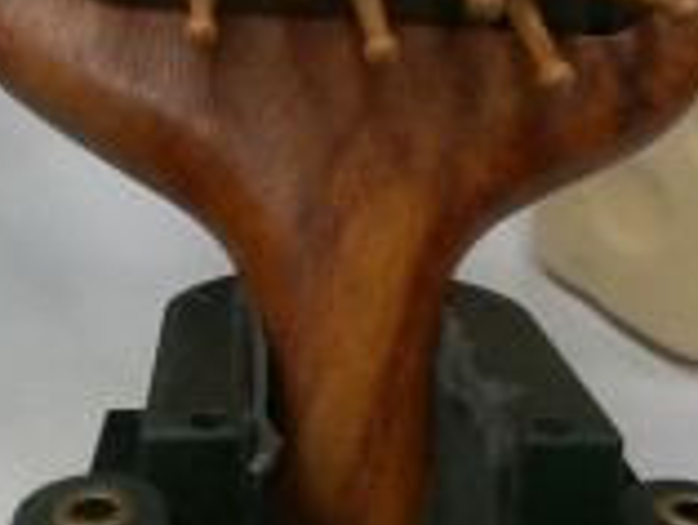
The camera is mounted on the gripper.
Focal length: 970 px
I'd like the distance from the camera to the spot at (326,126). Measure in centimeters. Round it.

8

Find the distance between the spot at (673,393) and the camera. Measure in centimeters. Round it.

29

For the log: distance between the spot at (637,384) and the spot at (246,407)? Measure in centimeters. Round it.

24

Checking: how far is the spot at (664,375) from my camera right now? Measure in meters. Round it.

0.30

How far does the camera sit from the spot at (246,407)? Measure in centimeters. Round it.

7

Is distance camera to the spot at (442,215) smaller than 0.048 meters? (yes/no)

No

